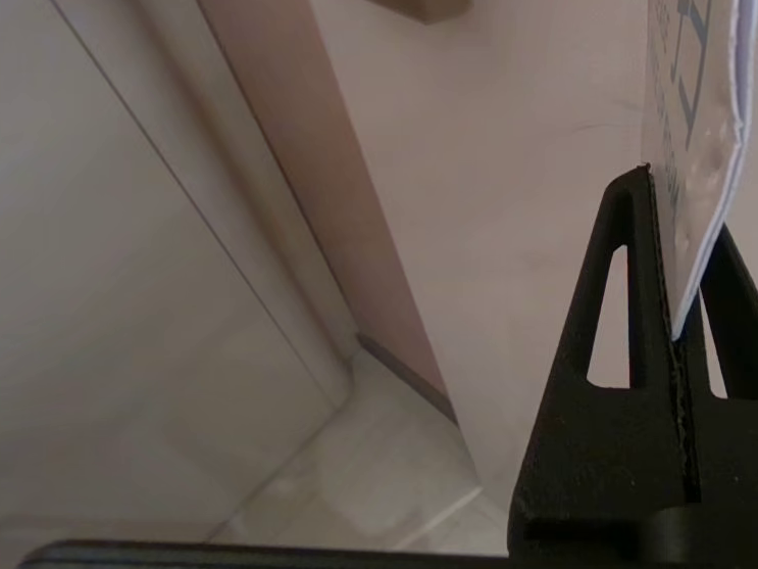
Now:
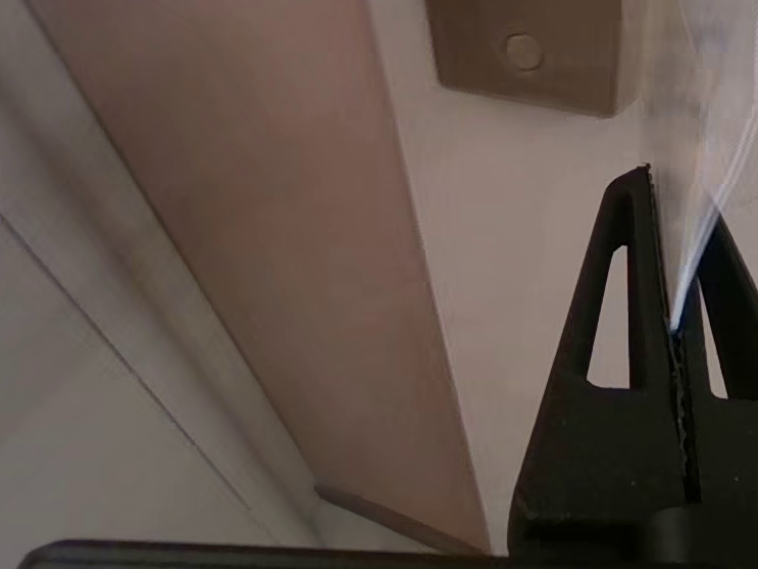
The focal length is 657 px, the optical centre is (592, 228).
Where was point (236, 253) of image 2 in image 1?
[274, 108]
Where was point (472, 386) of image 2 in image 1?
[405, 255]
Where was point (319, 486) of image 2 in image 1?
[360, 335]
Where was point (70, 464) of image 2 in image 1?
[126, 252]
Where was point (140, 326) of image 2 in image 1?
[191, 154]
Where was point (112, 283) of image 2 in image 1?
[168, 113]
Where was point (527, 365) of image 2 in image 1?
[435, 244]
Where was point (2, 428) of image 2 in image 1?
[72, 210]
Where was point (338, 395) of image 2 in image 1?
[359, 251]
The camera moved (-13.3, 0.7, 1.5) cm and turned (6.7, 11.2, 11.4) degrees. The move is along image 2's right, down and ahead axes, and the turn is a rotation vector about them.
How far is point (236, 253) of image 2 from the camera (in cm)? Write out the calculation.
Same point in image 1: (274, 108)
Lens distortion: small
With the camera's turn undone = (274, 108) rotated by (-6.7, -11.2, -11.4) degrees = (89, 262)
Shift in x = 89 - 236 = -147 px
Pixels from centre = 89 - 592 = -503 px
Depth = (focal length * move right - pixels from centre * move ahead) / shift = (657 * (-13.3) - (-503) * 1.5) / (-147) = (-8738.1 - (-754.5)) / (-147) = -7983.6 / (-147) = 54.3 cm
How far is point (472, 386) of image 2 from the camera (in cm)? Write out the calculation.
Same point in image 1: (405, 255)
Lens distortion: small
With the camera's turn undone = (405, 255) rotated by (-6.7, -11.2, -11.4) degrees = (271, 391)
Shift in x = 271 - 472 = -201 px
Pixels from centre = 271 - 592 = -321 px
Depth = (focal length * move right - pixels from centre * move ahead) / shift = (657 * (-13.3) - (-321) * 1.5) / (-201) = (-8738.1 - (-481.5)) / (-201) = -8256.6 / (-201) = 41.1 cm
